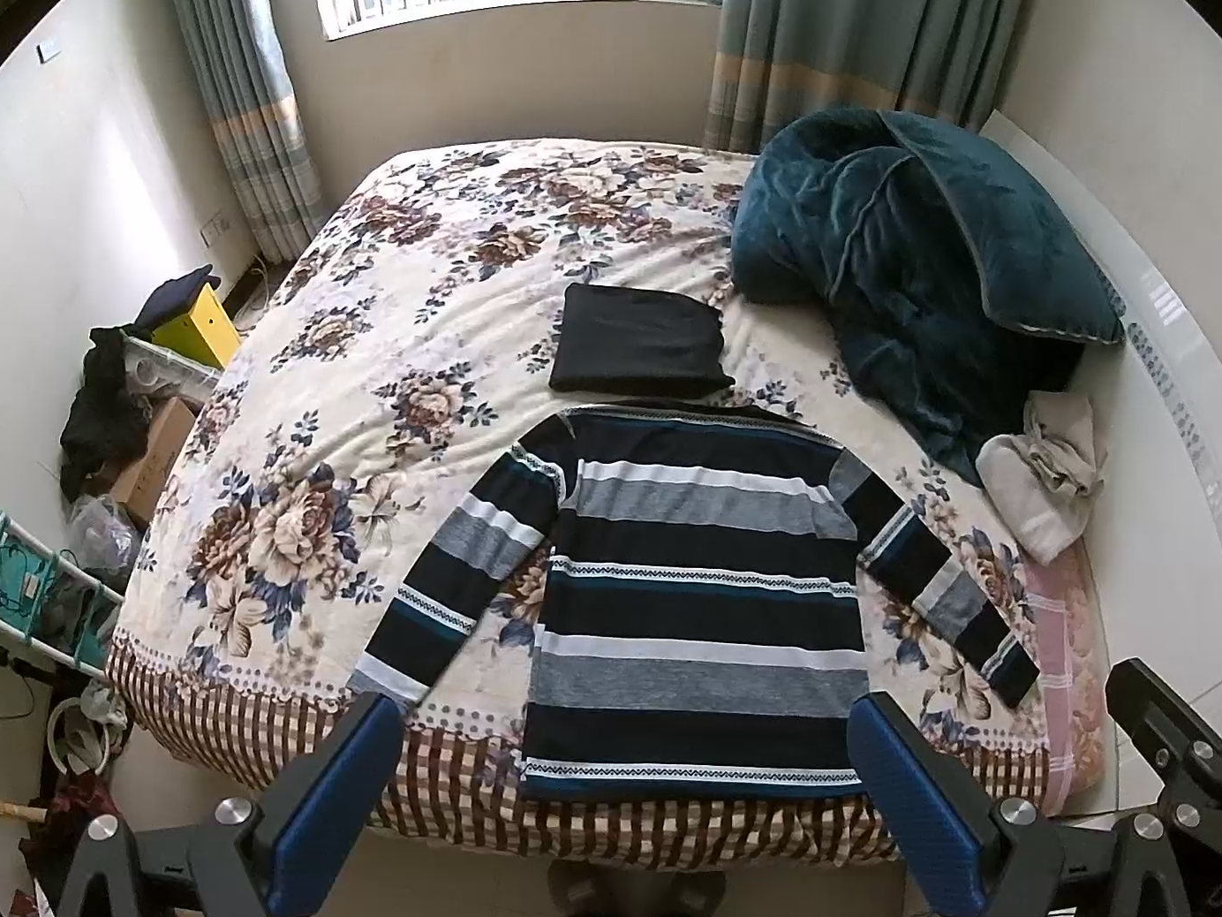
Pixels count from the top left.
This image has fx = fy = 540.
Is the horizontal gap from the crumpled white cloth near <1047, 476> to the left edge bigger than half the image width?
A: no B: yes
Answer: B
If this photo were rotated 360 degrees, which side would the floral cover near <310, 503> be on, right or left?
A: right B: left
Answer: B
